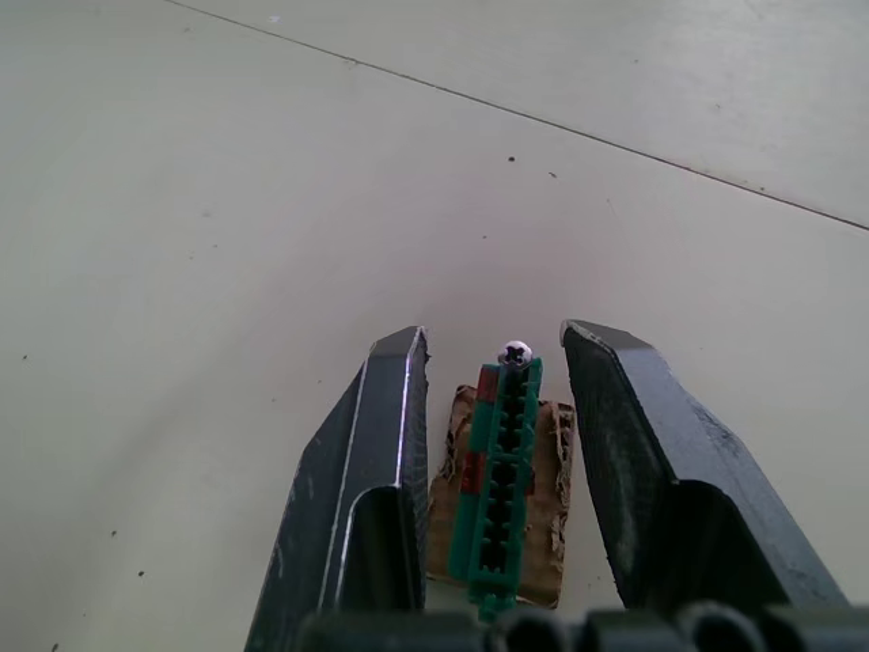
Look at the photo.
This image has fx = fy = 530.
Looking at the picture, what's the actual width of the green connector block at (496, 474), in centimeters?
approx. 1.2 cm
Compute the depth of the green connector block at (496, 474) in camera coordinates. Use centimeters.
approx. 9.4 cm
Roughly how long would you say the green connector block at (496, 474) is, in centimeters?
approx. 4.1 cm
